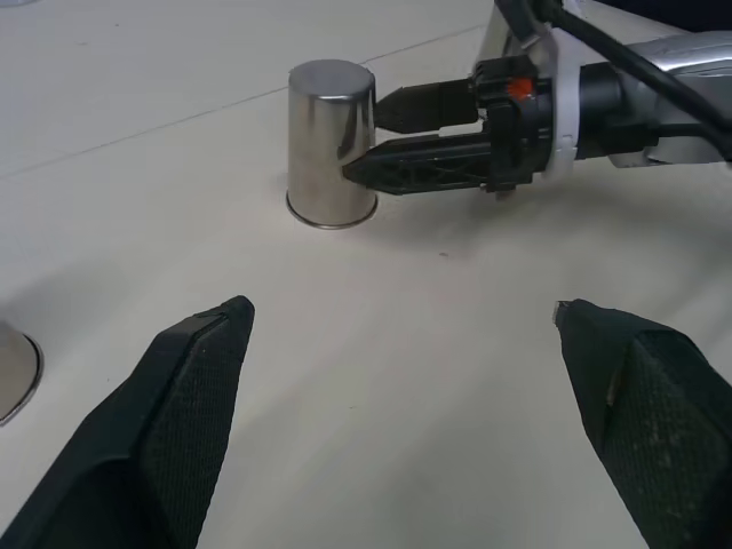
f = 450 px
Prompt: What depth would a depth sensor at the camera report for the spot at pixel 509,63?
Response: Approx. 21.7 centimetres.

Prompt: distance camera the spot at pixel 543,277
Response: Approx. 25.1 centimetres.

Prompt: Can you tell how far the spot at pixel 647,453 is from the camera?
Response: Approx. 6.9 centimetres.

Prompt: Is the spot at pixel 714,44 out past 10 centimetres from the camera?
Response: Yes.

Prompt: How far back from the lens is the spot at pixel 657,53?
Response: Approx. 19.6 centimetres.

Prompt: From this vantage point, how far off is the spot at pixel 321,373?
Response: Approx. 20.8 centimetres.

